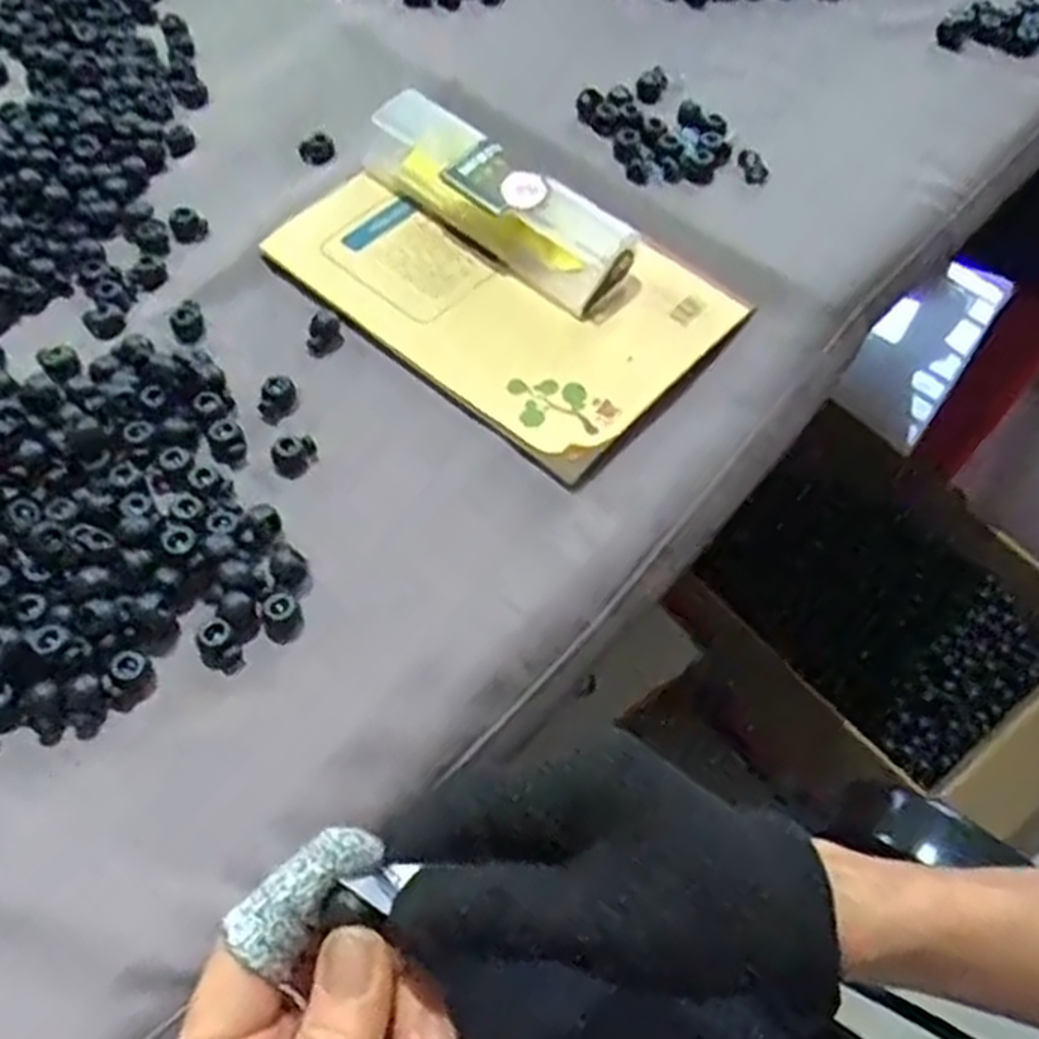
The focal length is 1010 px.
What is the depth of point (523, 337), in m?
0.492
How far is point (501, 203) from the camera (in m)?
0.483
